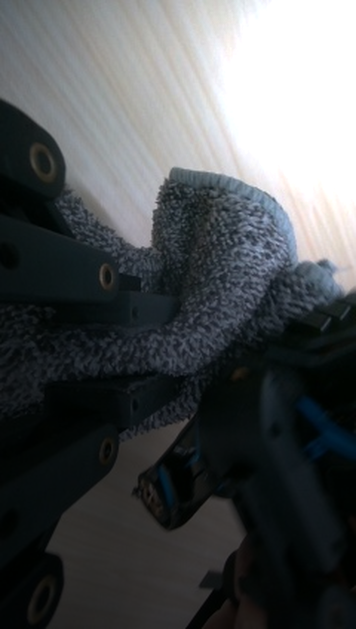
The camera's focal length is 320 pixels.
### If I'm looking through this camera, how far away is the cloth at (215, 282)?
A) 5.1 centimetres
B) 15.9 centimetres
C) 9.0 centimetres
C

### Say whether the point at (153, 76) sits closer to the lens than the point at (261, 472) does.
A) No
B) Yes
A

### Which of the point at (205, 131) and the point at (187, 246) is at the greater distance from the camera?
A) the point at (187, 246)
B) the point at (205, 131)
B

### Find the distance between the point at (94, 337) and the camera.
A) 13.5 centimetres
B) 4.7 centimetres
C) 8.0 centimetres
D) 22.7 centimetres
C

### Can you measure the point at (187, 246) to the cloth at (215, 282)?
2.2 centimetres

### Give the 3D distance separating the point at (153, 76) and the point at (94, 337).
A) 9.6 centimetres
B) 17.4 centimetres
B

